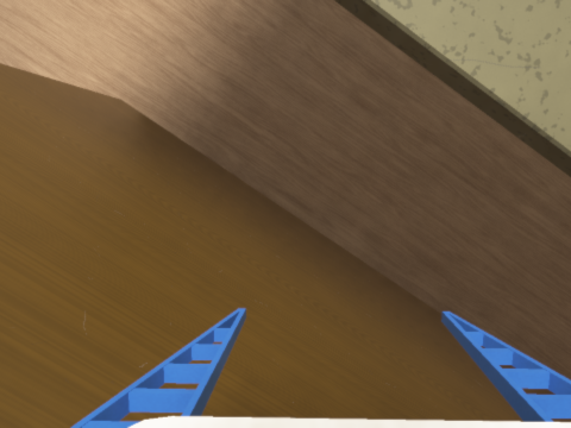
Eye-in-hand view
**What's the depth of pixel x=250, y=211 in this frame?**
695 millimeters.

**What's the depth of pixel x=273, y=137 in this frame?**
908 millimeters.

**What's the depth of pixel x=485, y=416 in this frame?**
456 millimeters.

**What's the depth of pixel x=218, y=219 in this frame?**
534 millimeters.

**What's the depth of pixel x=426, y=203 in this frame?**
900 millimeters.

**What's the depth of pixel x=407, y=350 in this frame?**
510 millimeters.

